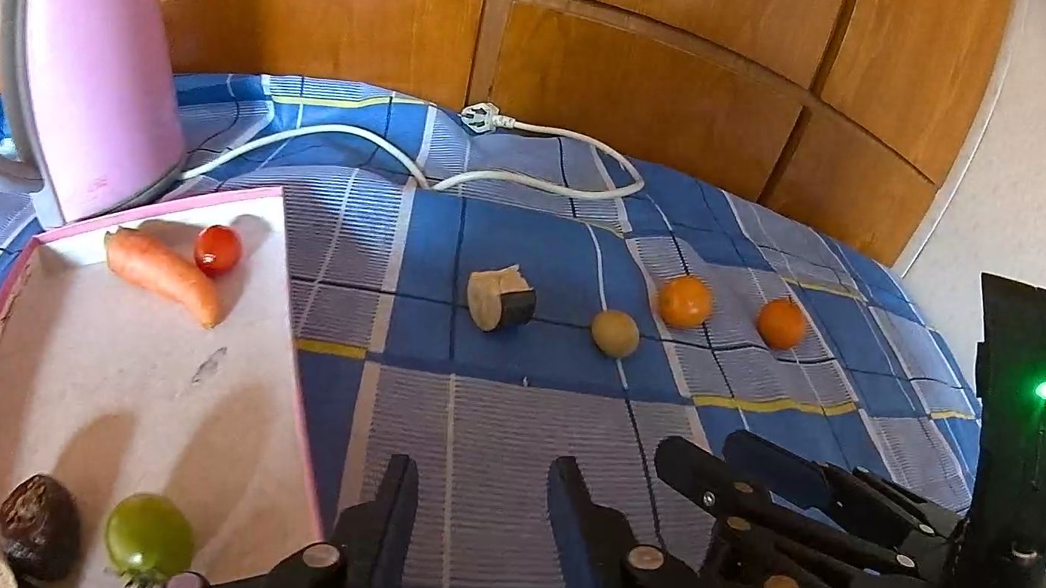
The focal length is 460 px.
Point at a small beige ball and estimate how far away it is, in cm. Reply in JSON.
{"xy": [616, 333], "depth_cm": 24.5}
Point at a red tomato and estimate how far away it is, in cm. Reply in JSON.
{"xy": [219, 248], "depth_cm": 21.9}
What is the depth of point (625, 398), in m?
0.24
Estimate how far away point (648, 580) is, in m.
0.07
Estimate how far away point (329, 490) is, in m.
0.17
